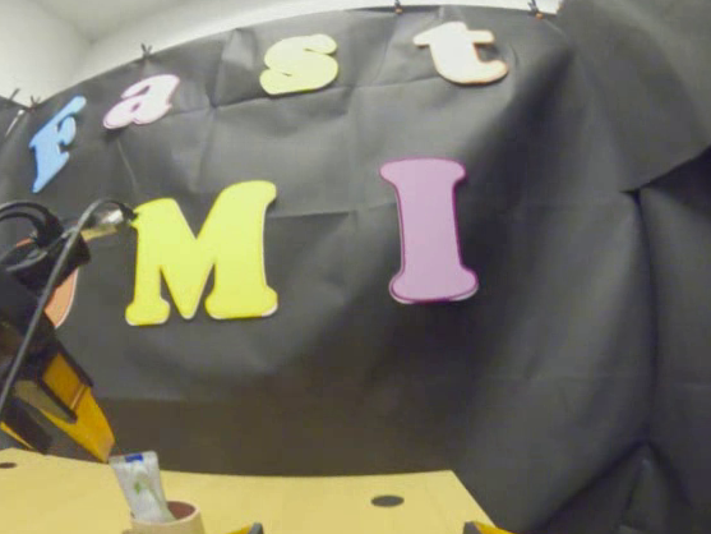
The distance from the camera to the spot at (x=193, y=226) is 88 cm.
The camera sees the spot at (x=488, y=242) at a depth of 75 cm.
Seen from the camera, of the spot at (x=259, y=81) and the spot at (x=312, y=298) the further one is the spot at (x=259, y=81).
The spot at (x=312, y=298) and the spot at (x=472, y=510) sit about 51 cm from each other.
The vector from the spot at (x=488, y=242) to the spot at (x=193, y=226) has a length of 63 cm.
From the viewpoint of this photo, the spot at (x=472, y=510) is 50 cm away.
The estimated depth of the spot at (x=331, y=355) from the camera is 74 cm.
